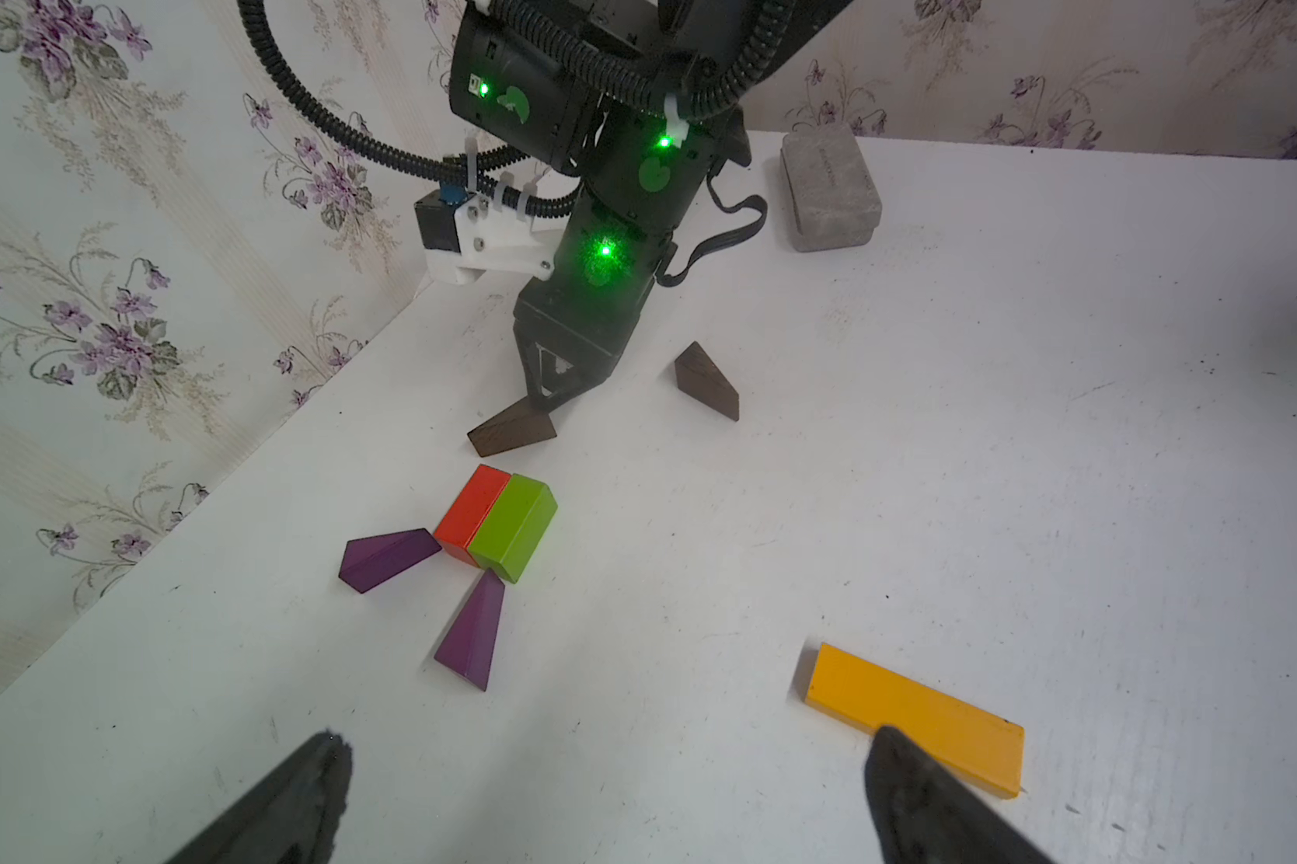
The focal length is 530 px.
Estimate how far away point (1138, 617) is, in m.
0.268
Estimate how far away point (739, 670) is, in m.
0.293
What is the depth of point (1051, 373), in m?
0.359
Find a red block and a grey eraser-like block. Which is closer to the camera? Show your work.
Red block: at (468, 513), depth ≈ 35.6 cm
Grey eraser-like block: at (835, 199), depth ≈ 46.7 cm
Comparison: 35.6 < 46.7
Answer: red block
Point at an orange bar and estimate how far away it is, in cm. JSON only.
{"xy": [856, 691], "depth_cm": 26.3}
